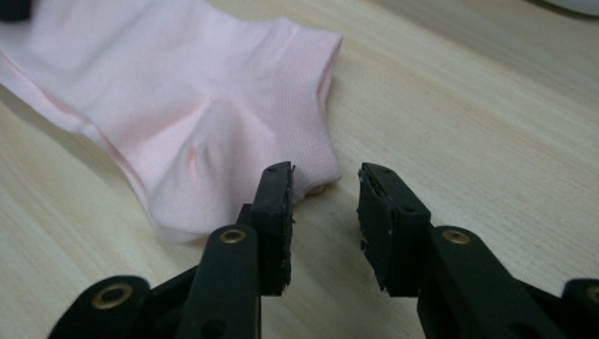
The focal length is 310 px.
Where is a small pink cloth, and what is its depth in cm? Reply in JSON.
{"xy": [190, 86], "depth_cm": 12.0}
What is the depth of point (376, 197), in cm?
8.1
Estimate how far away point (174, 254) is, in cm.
10.0
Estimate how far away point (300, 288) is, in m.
0.106
